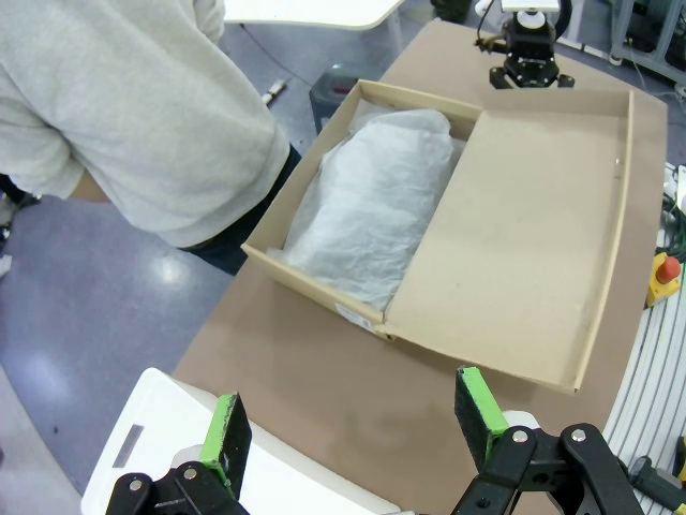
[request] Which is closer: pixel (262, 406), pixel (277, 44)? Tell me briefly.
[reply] Weighing pixel (262, 406) against pixel (277, 44) for camera distance, the nearer is pixel (262, 406).
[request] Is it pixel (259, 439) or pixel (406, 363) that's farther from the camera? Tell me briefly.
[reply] Between pixel (259, 439) and pixel (406, 363), the one lying at greater depth is pixel (406, 363).
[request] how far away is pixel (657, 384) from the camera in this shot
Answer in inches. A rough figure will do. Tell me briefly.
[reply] Pixel (657, 384) is at a depth of 20 inches.
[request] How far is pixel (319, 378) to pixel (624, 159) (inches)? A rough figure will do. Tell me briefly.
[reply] Pixel (319, 378) and pixel (624, 159) are 19 inches apart.
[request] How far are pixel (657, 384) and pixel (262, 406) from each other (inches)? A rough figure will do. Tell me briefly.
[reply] A string stretched from pixel (657, 384) to pixel (262, 406) would measure 27 inches.
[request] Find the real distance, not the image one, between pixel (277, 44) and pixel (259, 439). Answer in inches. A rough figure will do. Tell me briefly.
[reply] Measured in 3D, the distance from pixel (277, 44) to pixel (259, 439) is 100 inches.
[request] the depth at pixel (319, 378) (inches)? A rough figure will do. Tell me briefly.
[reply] The range from the camera to pixel (319, 378) is 21 inches.
